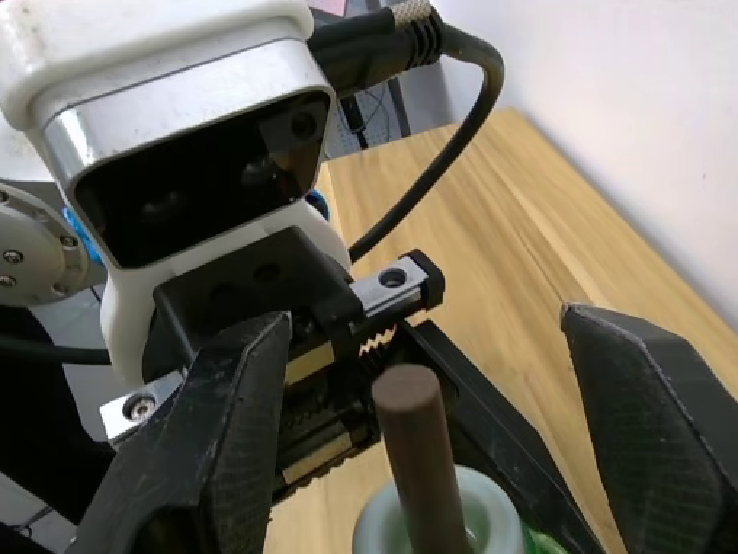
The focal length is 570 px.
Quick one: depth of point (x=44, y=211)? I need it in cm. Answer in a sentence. From the lens, point (x=44, y=211) is about 18.2 centimetres away.
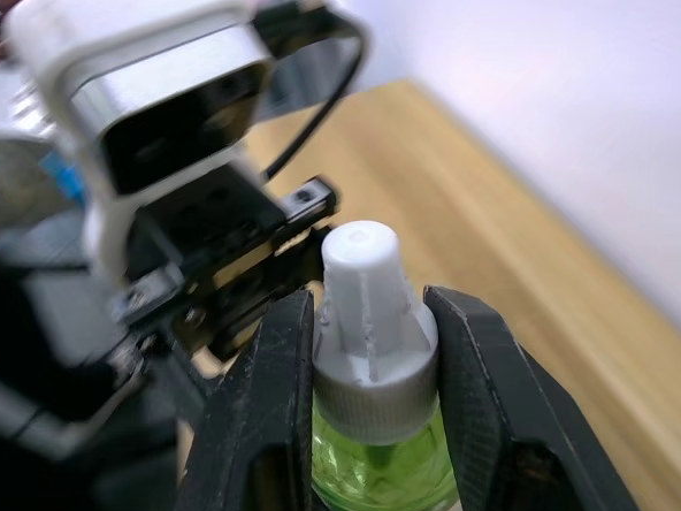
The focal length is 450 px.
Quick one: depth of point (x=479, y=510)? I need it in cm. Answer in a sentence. From the lens, point (x=479, y=510) is about 6.8 centimetres away.
